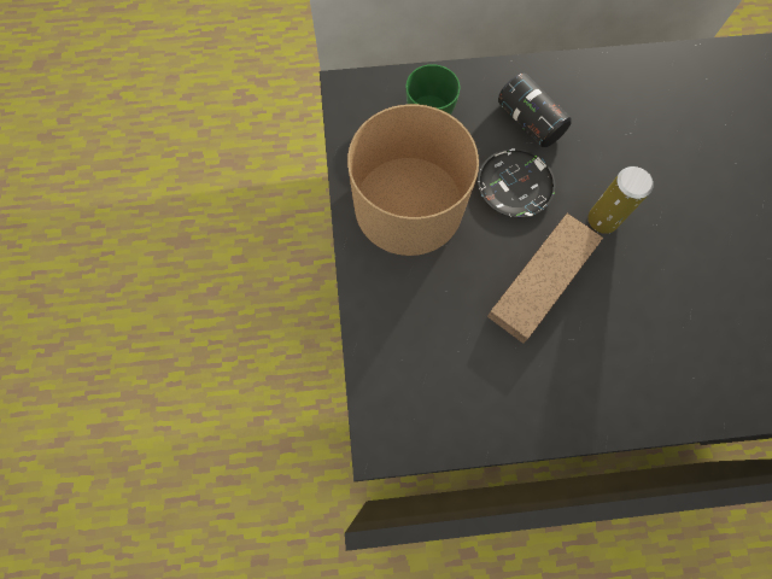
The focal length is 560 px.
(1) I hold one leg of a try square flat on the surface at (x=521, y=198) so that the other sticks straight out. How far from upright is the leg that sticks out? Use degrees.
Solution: ~0°
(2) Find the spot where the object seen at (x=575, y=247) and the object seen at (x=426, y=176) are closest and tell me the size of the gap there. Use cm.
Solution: ~12.7 centimeters
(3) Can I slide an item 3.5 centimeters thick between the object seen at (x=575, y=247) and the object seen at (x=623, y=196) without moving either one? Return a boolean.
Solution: false
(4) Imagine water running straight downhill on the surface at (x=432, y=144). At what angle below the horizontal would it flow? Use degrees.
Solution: ~89°
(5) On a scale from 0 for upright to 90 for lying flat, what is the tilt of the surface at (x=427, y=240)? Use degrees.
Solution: ~1°
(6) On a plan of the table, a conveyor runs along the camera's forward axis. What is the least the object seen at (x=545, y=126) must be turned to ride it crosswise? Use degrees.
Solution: ~53°
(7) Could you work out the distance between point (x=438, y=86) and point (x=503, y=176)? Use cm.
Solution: ~20.4 centimeters
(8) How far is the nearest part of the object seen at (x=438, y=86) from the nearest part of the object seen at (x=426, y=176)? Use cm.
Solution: ~5.2 centimeters
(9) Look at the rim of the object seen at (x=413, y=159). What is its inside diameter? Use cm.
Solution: ~18.7 centimeters
